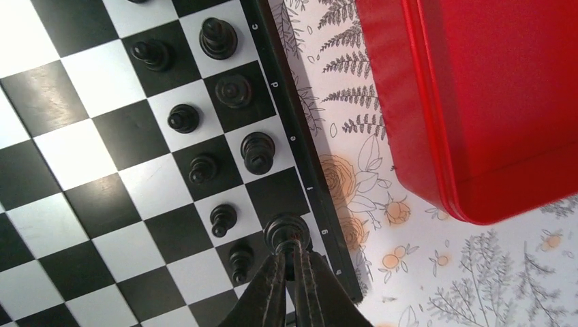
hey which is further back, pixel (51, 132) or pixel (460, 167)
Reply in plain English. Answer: It's pixel (460, 167).
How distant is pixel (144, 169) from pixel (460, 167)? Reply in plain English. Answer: I'd say 0.204 m.
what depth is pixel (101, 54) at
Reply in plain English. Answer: I'd estimate 0.149 m.
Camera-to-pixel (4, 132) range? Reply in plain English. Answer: 0.151 m, roughly.
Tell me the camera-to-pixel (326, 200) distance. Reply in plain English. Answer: 0.182 m.
